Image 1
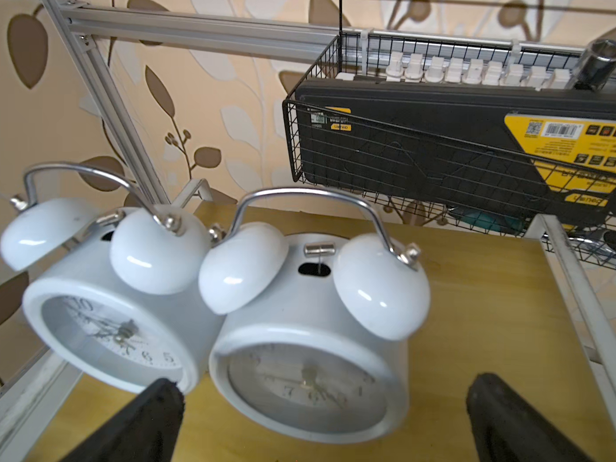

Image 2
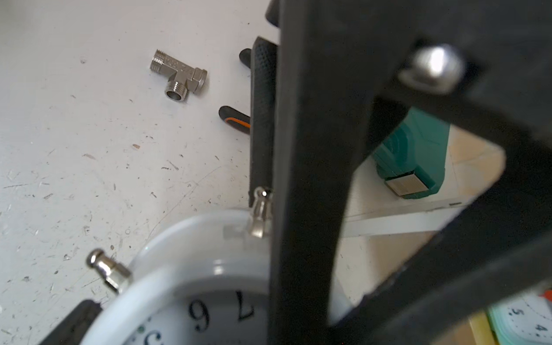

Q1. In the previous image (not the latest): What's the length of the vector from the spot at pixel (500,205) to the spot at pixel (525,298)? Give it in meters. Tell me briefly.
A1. Estimated: 0.075 meters.

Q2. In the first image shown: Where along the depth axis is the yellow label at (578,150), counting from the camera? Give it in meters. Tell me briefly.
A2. It's about 0.193 meters away.

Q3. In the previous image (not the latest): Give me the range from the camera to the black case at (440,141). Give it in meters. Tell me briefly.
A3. 0.222 meters, roughly.

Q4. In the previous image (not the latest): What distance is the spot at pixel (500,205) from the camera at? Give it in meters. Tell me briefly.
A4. Roughly 0.238 meters.

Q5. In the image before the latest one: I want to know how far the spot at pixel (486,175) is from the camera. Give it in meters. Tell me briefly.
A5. Looks like 0.226 meters.

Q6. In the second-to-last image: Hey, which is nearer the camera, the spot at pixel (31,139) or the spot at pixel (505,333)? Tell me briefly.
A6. Looks like the spot at pixel (505,333).

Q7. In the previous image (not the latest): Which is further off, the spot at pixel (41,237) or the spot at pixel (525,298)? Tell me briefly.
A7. It's the spot at pixel (525,298).

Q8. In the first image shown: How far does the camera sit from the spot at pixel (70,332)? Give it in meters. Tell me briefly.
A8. 0.150 meters or so.

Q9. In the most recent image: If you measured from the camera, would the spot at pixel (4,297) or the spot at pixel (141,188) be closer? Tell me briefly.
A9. Should be the spot at pixel (4,297).

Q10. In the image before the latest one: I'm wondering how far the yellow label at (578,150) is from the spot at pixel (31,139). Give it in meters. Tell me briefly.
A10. Straight line: 0.728 meters.

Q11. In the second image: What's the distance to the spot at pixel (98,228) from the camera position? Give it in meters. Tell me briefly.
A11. Roughly 0.218 meters.

